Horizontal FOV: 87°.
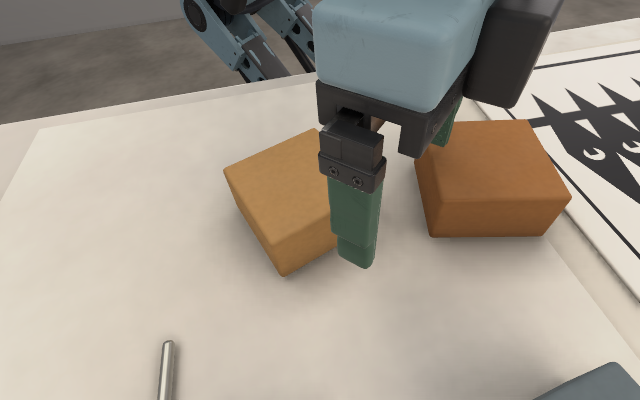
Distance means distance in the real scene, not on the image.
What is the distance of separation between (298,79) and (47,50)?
2.740 m

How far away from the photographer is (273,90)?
1.420 feet

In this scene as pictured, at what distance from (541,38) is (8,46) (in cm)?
341.3

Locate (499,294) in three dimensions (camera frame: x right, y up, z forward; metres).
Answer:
(0.129, -0.068, 0.243)

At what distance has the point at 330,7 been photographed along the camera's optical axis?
10.8 cm

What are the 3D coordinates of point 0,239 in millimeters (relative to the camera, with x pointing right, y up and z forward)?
(-290, -36, 306)

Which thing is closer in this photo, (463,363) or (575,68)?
(463,363)

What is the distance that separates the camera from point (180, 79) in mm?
1956

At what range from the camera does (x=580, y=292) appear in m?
0.240

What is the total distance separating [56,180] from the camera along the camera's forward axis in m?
0.352

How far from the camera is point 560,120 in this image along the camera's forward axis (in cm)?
35.9

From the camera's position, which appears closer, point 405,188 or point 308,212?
point 308,212

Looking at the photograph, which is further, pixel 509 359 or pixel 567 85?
pixel 567 85

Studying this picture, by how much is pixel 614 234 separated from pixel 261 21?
2.573 meters

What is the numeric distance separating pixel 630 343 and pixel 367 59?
0.259m

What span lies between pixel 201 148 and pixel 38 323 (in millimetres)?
206

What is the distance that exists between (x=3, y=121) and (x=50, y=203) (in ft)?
6.858

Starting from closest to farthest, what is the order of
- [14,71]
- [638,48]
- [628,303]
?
[628,303] → [638,48] → [14,71]

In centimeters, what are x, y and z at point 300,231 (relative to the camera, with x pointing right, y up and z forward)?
(-1.3, -2.2, 23.2)

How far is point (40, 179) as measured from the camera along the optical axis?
0.354 metres

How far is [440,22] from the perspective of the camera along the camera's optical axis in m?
0.095

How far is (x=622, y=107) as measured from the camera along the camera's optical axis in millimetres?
366

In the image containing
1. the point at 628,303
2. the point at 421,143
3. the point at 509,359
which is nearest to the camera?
the point at 421,143
